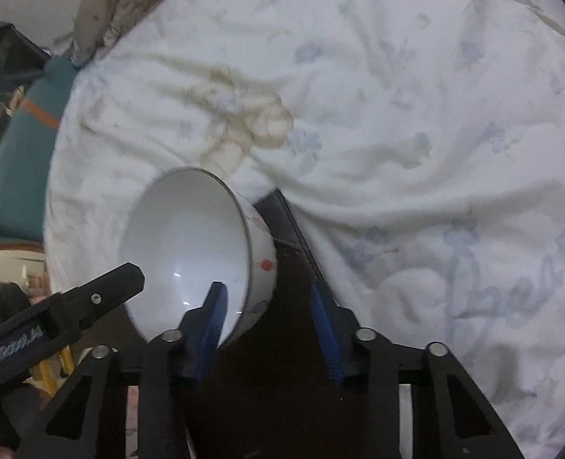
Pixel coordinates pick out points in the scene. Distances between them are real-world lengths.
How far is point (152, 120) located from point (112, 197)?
11.6cm

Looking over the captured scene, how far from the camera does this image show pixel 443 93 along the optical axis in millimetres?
118

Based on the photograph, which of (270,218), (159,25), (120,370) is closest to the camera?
(120,370)

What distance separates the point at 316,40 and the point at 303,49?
16 millimetres

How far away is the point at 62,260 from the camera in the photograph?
0.33 meters

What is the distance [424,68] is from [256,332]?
0.719ft

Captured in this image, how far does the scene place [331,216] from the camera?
0.483 feet

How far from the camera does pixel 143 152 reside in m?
0.26

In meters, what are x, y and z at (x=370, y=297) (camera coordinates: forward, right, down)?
(0.135, 0.051, 0.039)

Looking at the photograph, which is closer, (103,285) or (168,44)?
(103,285)

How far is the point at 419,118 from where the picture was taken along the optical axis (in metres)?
0.12

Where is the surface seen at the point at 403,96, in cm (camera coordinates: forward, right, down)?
(13.0, 8.0, -8.5)

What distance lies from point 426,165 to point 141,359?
16.2 cm

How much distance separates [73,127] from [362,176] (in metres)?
0.68

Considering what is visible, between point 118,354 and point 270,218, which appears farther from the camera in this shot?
point 270,218

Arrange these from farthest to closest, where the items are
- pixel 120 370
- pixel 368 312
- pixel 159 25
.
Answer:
pixel 159 25 → pixel 368 312 → pixel 120 370

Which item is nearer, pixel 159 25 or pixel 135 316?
pixel 135 316

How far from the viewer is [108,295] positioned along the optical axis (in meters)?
0.09

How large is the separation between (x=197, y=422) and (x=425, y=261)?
0.753ft

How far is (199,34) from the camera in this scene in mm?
237

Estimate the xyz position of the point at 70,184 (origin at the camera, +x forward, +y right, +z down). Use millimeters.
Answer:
(347, -410, -86)

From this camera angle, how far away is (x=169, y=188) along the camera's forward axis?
0.15 m

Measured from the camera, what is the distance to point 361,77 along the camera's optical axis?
0.474 feet
